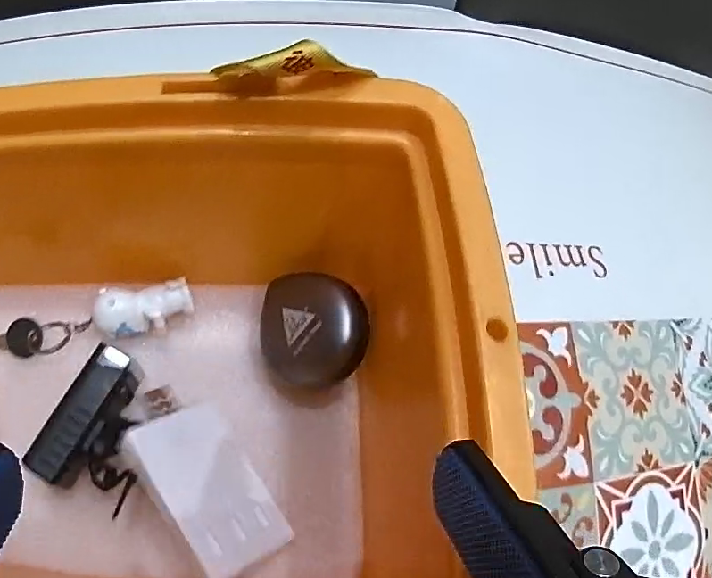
**Question:** Give me the range from the camera to the surface at <376, 268>. Give it in inches. Tell me briefly.
**Answer:** That's 9.7 inches.

**Question:** Which of these two is further from the camera: the surface at <649, 176>, the surface at <14, 549>? Tell me briefly.
**Answer:** The surface at <649, 176> is farther.

**Question:** In three-dimensional space, how far apart are the surface at <655, 378> and the surface at <305, 286>? Give it in inches. Tell me briefly.
**Answer:** It's about 10.0 inches.

**Question:** Check whether the surface at <111, 308> lies at a greater depth than the surface at <289, 117>. (Y/N)
**Answer:** Y

**Question:** What is the direct line distance between the surface at <376, 268> and the surface at <289, 117>? Give it in inches. Tell me briefly.
**Answer:** roughly 3.2 inches

**Question:** Please tell me whether the surface at <655, 378> or the surface at <305, 286> is farther from the camera. Tell me briefly.
**Answer:** Farther: the surface at <655, 378>

**Question:** What is the Euclidean distance between the surface at <111, 308> and the surface at <14, 549>? Give it in inches. Tell me briefly.
**Answer:** Somewhere around 5.4 inches.

